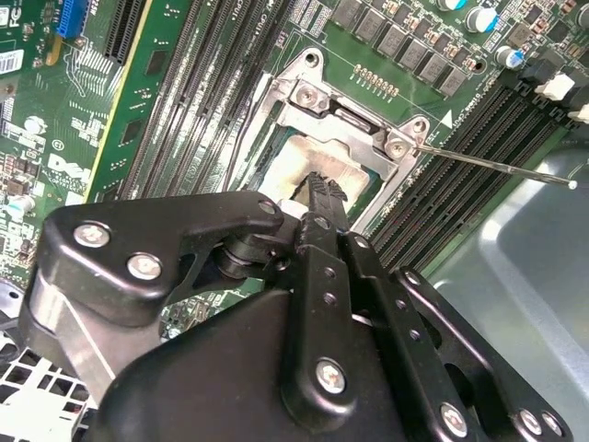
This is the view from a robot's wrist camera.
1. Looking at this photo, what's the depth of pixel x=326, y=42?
0.144 meters.
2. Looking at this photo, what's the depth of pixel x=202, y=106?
0.155 meters.
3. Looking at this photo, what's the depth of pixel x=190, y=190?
0.176 meters.
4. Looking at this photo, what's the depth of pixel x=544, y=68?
0.133 meters.
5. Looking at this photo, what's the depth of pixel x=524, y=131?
0.161 meters.
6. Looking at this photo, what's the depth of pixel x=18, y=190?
0.173 meters.
